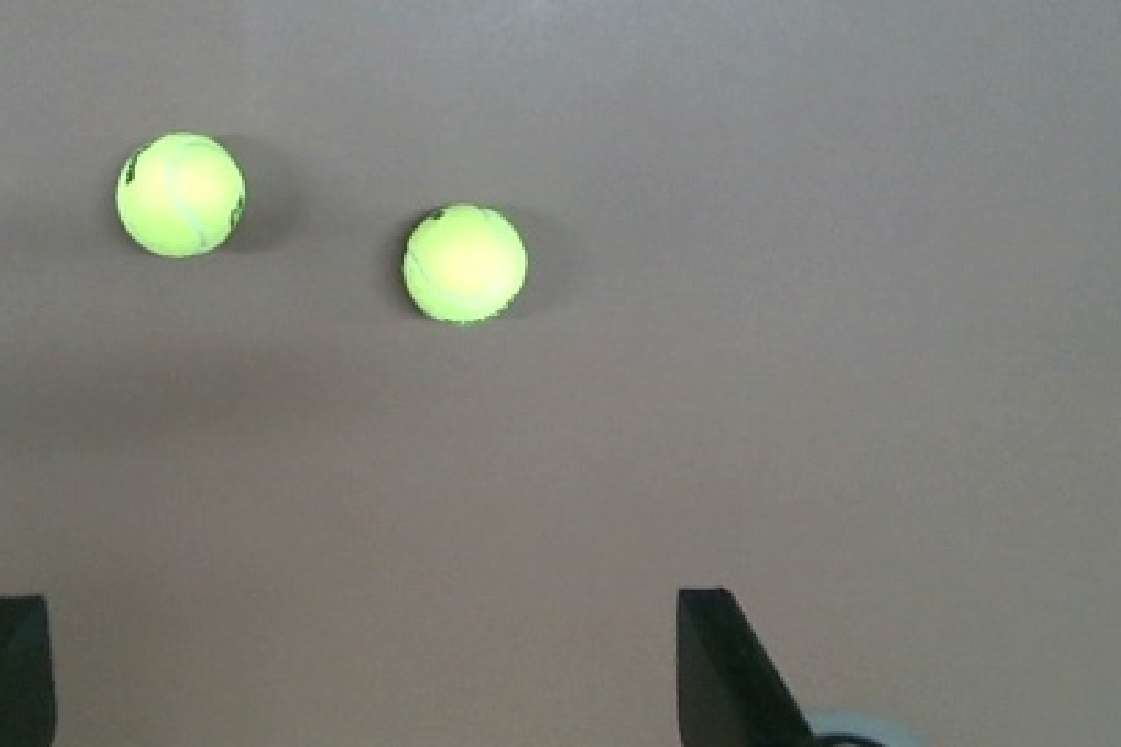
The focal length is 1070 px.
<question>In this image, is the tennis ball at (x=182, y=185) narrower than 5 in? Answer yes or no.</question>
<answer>Yes</answer>
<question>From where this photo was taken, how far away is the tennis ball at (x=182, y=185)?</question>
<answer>55 cm</answer>
